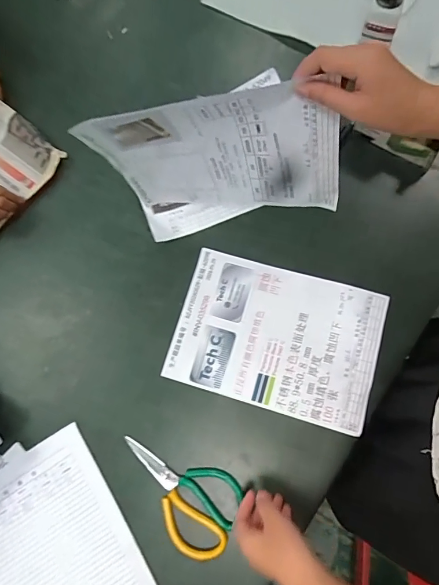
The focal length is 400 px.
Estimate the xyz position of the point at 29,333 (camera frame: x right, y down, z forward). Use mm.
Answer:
(-286, 62, 600)

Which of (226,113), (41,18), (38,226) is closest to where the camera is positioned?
(226,113)

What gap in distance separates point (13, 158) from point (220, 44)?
0.412 metres

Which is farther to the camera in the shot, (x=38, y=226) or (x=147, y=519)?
(x=38, y=226)

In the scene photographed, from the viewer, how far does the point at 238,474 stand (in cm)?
55.2

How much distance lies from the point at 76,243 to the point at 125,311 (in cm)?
13.7

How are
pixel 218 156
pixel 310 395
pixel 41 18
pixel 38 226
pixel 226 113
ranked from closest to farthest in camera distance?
pixel 226 113 < pixel 218 156 < pixel 310 395 < pixel 38 226 < pixel 41 18

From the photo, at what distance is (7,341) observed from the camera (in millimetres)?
598

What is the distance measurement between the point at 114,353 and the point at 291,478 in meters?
0.309

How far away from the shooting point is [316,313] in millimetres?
598

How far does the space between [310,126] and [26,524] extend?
633 mm

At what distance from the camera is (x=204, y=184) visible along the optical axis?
0.564 m

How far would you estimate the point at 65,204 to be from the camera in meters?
0.665

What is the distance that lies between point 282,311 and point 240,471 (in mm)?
234

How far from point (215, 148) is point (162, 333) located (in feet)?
0.922

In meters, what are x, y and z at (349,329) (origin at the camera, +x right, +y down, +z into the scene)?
(0.192, 0.055, 0.587)

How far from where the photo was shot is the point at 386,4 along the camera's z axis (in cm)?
57.9

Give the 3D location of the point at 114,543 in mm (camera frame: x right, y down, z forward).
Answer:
(-142, 341, 542)

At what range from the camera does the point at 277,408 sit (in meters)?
0.567

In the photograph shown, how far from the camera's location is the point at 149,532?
1.769ft

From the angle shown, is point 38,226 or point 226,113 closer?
point 226,113

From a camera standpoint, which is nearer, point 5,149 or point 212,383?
point 212,383

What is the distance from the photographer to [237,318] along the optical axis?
60.5 centimetres
